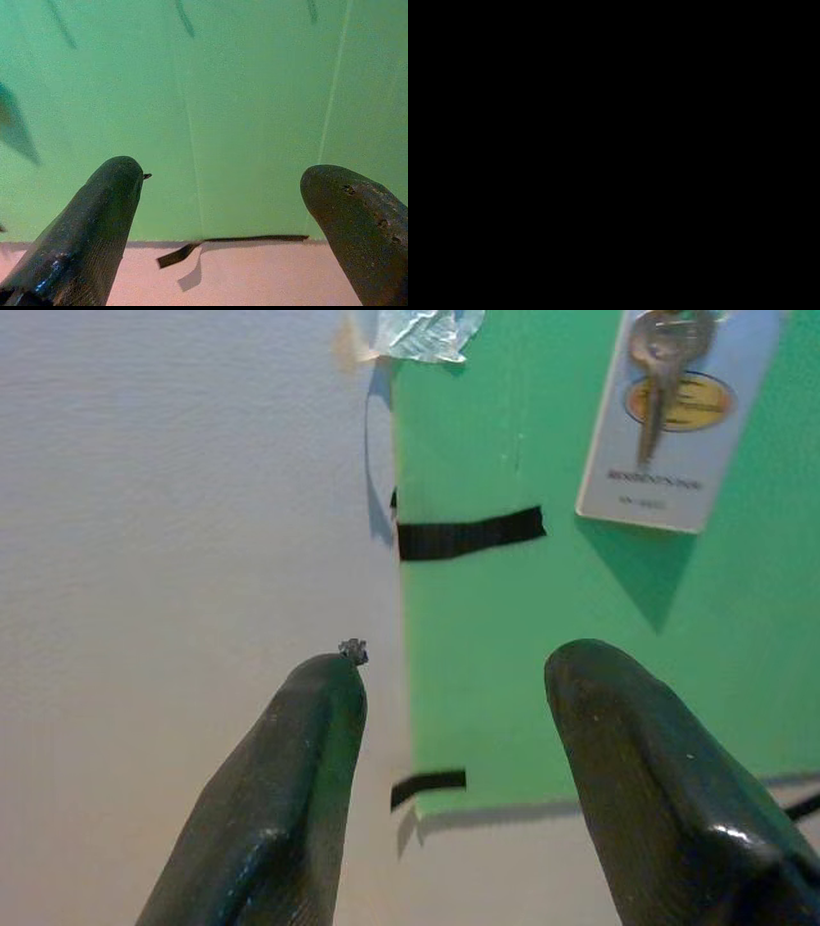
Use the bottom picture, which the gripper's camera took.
When you look at this picture and think about how far things are from the camera, which would you say is nearer, the spot at pixel <0, 697> or the silver key near <663, 363>?
silver key near <663, 363>
I'm wondering how far the silver key near <663, 363> is from the spot at pixel <0, 697>. Use mm.
319
For this photo, is the spot at pixel <231, 482> or the spot at pixel <416, 346> closer to the camera?
spot at pixel <416, 346>
How far does the camera sit from the spot at pixel <130, 331>? Use mm.
174
Need the camera-distance difference: the spot at pixel <81, 628> minus the spot at pixel <594, 407>. Use mm.
43
